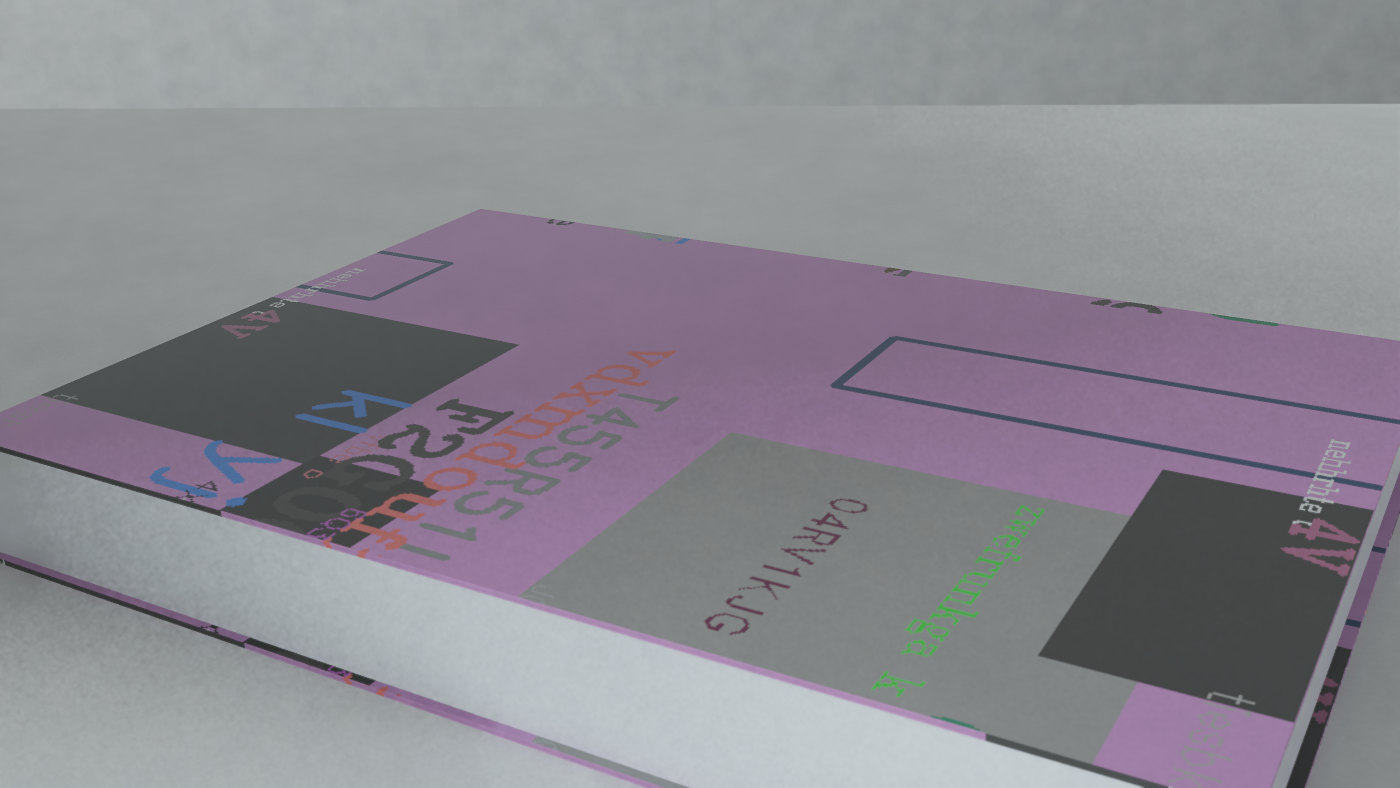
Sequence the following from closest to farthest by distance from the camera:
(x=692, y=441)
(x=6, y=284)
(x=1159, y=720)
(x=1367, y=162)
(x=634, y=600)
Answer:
(x=1159, y=720), (x=634, y=600), (x=692, y=441), (x=6, y=284), (x=1367, y=162)

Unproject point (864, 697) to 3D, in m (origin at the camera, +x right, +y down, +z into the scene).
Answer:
(0.018, 0.033, 0.168)

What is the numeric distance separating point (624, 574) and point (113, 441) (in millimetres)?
94

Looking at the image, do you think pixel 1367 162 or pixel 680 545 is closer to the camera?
pixel 680 545

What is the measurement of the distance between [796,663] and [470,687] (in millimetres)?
51

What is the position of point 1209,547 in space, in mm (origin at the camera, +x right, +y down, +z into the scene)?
(65, 20, 195)

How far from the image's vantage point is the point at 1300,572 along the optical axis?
18.9cm

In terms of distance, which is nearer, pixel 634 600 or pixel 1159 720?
pixel 1159 720

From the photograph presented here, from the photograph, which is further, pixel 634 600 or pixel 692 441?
pixel 692 441

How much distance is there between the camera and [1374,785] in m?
0.19

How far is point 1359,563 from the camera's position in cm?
22.2

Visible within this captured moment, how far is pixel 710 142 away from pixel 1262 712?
355 millimetres

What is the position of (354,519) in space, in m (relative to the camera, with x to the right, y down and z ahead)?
(-0.048, 0.017, 0.210)

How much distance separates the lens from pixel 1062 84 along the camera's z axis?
133.56 inches

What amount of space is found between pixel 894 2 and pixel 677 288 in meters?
3.14

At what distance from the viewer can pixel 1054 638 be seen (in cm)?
17.7

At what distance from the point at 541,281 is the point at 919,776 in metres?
0.16

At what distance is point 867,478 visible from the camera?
0.22 metres

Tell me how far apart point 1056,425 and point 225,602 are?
0.13 m

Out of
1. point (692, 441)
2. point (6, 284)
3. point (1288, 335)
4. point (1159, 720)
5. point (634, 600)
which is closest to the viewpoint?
point (1159, 720)

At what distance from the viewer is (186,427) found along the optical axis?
0.24 metres

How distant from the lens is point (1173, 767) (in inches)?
6.08

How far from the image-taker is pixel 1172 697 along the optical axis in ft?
0.54
